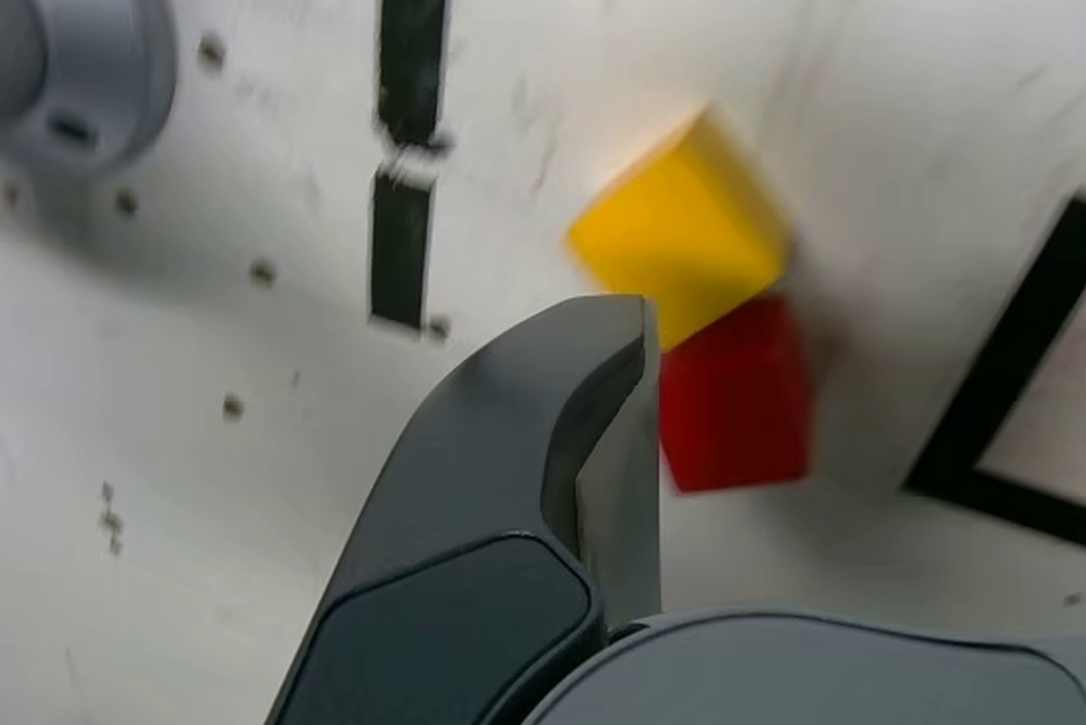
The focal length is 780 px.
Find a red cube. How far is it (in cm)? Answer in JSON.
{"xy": [735, 430], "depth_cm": 20.2}
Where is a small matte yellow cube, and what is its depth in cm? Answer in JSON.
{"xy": [685, 233], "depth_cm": 18.2}
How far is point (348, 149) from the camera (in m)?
0.234
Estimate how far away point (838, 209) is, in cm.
21.2
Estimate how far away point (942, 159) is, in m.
0.200
